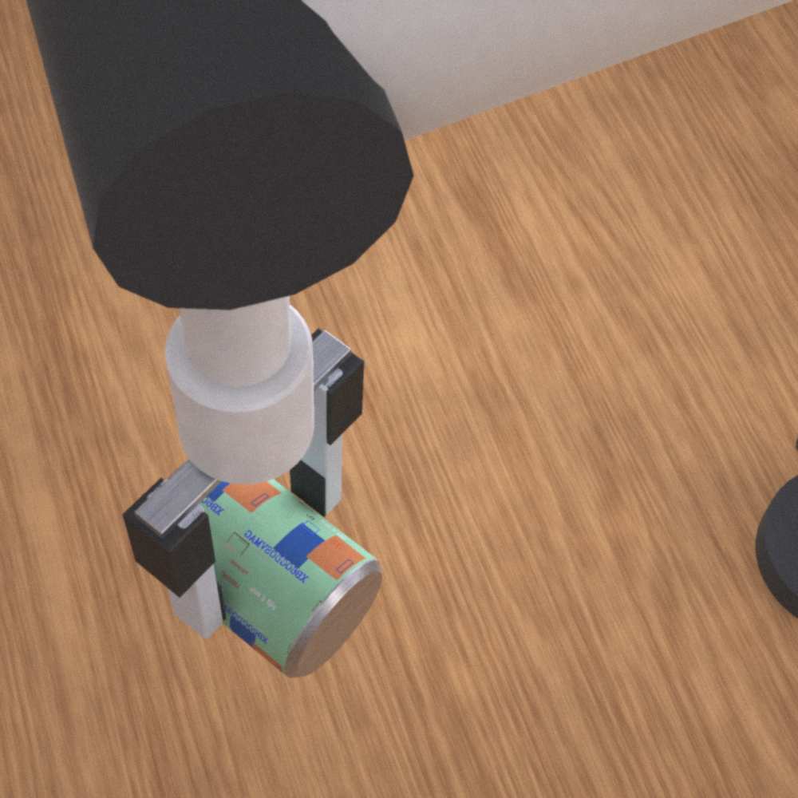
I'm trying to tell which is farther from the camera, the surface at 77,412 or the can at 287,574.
The surface at 77,412.
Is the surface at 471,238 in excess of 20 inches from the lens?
Yes.
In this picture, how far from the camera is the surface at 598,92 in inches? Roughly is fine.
Around 51 inches.
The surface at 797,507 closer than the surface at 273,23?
No.
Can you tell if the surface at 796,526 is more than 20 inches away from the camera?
Yes.
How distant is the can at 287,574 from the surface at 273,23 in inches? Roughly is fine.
Around 14 inches.
